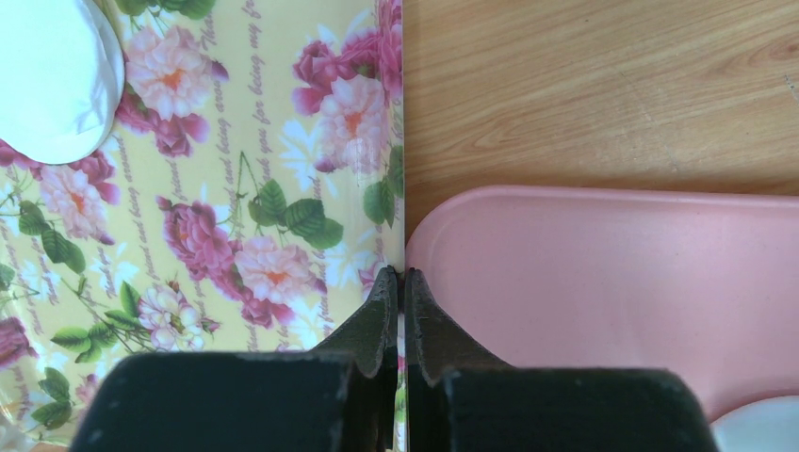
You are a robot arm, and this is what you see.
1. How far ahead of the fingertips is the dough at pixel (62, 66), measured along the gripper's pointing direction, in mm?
Looks like 53 mm.
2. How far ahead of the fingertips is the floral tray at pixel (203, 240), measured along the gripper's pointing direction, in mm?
Looks like 20 mm.
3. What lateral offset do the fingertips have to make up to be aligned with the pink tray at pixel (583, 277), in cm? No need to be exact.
Approximately 7 cm to the right.
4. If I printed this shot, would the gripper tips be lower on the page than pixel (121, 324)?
No.
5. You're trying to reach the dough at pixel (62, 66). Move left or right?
Left, that's it.
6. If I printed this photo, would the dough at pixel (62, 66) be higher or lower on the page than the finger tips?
In the photo, the dough at pixel (62, 66) appears higher than the finger tips.
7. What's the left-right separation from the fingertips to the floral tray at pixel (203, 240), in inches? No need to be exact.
3 in to the left, more or less.
